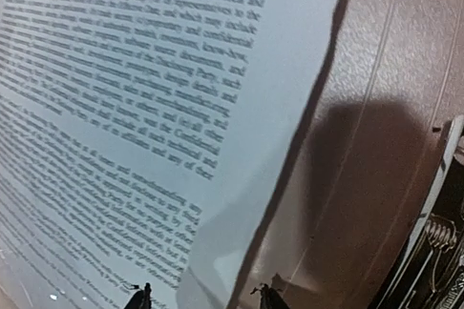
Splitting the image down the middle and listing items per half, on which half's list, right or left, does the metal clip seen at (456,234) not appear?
Left
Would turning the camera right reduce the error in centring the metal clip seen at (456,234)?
Yes
